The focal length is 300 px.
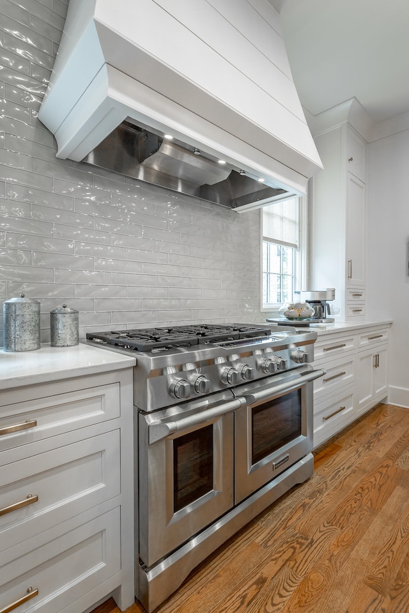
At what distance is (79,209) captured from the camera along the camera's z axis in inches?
60.7

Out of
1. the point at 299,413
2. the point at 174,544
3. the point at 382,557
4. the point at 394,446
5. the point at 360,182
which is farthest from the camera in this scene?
the point at 360,182

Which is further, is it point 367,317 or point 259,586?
point 367,317

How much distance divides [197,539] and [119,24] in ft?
6.14

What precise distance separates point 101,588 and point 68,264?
51.1 inches

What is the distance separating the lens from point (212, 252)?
225 centimetres

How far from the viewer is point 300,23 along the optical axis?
2145 millimetres

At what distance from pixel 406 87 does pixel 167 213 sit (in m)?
2.72

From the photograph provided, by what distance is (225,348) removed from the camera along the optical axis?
1.31m

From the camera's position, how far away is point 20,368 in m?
0.90

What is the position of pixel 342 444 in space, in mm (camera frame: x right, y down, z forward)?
(1093, 1093, 2418)

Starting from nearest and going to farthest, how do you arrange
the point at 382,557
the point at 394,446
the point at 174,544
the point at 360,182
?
the point at 174,544 < the point at 382,557 < the point at 394,446 < the point at 360,182

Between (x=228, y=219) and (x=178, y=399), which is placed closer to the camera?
(x=178, y=399)

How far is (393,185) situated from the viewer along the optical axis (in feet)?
11.1

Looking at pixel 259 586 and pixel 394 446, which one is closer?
pixel 259 586

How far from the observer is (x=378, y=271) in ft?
11.5

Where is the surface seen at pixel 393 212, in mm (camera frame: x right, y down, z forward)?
(2092, -1044, 3377)

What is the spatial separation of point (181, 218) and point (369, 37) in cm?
199

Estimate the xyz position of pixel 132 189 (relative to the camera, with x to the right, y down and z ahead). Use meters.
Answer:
(-0.41, -0.67, 1.75)

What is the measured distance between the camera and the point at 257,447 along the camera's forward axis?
1.51 metres

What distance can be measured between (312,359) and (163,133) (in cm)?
152

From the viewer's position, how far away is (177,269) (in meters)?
2.01

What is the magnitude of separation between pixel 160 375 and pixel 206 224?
1414 millimetres
